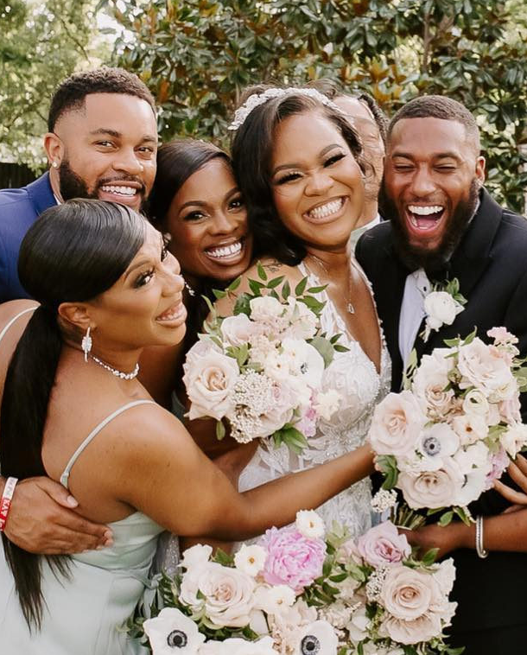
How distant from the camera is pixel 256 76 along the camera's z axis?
7930 millimetres

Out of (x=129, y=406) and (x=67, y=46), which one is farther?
(x=67, y=46)

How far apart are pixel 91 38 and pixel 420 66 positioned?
15349 millimetres

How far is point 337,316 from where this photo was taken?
384 cm

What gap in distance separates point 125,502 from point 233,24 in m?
4.89

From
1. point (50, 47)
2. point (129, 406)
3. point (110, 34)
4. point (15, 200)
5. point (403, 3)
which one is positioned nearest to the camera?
point (129, 406)

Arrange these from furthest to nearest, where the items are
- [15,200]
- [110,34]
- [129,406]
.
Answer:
[110,34]
[15,200]
[129,406]

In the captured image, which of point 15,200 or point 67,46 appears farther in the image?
point 67,46

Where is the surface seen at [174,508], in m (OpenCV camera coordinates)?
(-0.20, 0.41, 3.30)

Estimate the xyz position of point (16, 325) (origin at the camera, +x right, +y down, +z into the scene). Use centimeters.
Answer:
(-59, 0, 361)

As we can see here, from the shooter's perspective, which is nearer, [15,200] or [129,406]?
[129,406]

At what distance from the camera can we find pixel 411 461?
3367 mm

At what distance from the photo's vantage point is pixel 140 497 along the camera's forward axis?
10.8 feet

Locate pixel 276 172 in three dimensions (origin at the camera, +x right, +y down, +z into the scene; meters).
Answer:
(0.04, -0.39, 3.87)

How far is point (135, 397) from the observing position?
11.1ft

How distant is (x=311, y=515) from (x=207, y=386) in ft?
1.23

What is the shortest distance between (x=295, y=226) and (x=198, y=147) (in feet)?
1.23

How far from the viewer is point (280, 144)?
3.85 metres

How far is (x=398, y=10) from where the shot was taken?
782 cm

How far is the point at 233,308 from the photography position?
11.8 ft

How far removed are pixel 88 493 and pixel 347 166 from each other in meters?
1.14

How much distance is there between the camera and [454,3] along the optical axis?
25.5 ft

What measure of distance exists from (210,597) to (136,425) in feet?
1.35
